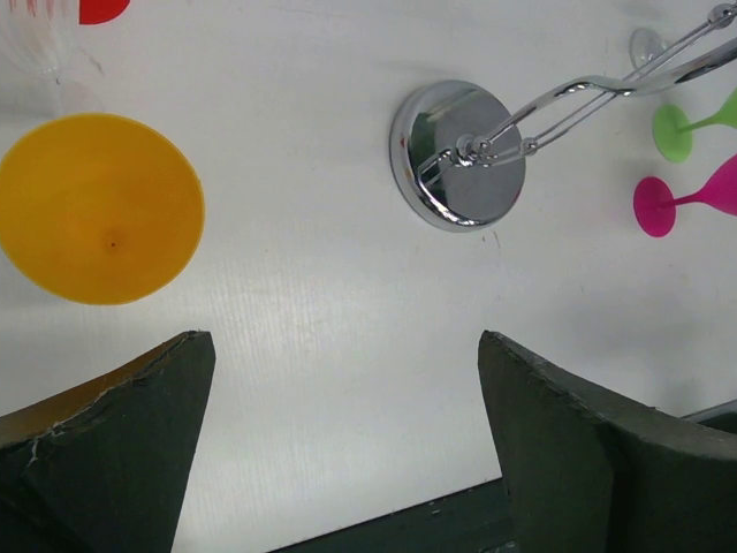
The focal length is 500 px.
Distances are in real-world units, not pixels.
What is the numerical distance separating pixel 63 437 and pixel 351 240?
0.380 m

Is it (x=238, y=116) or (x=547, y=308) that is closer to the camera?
(x=238, y=116)

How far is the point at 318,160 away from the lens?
440 mm

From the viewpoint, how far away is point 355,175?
0.453 m

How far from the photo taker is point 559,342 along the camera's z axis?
539 mm

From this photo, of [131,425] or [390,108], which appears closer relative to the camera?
[131,425]

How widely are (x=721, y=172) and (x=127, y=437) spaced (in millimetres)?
620

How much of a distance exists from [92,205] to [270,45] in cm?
28.1

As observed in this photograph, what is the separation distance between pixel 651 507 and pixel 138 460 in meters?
0.089

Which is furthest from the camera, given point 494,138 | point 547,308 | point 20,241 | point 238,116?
point 547,308

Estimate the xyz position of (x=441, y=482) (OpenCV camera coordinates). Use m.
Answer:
(0.067, 0.191, 0.463)

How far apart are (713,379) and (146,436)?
2.416 feet

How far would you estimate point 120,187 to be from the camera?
0.214 meters

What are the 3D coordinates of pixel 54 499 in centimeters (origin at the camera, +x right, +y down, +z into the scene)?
(-4.5, 3.2, 6.9)

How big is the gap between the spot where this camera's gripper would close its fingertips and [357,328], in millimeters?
293

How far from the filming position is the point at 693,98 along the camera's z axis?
0.682 metres

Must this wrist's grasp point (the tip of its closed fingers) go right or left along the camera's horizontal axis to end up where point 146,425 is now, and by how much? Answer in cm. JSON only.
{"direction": "left", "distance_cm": 3.8}

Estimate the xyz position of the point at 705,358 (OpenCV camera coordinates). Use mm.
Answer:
(427, 105, 643)

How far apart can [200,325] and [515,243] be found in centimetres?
32.4

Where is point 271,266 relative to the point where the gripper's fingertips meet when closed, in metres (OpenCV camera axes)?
(-0.074, -0.028, 0.263)

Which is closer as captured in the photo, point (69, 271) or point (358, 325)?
point (69, 271)

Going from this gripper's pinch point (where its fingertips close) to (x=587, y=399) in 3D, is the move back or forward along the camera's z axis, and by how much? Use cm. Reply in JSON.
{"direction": "back", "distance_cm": 5.6}

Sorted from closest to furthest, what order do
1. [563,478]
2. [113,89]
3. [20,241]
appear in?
1. [563,478]
2. [20,241]
3. [113,89]

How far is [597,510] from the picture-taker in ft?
0.259

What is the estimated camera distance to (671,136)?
0.647 m

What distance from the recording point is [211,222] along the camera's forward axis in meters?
0.394

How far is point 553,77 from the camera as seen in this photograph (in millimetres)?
573
